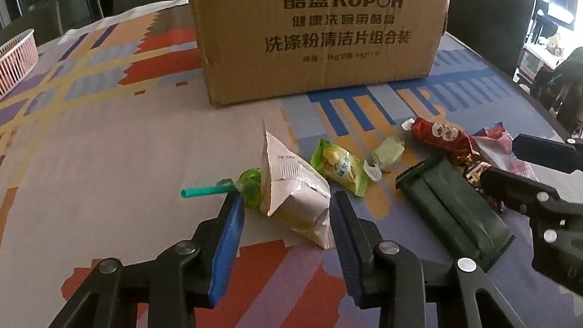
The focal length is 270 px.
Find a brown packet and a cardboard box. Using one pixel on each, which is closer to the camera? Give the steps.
Brown packet: pixel (295, 194), depth ≈ 12.0 cm
Cardboard box: pixel (298, 7), depth ≈ 18.3 cm
Comparison: 12.0 < 18.3
Closer to the camera: brown packet
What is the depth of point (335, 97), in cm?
24.2
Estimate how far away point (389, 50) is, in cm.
22.5
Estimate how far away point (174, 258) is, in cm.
6.9
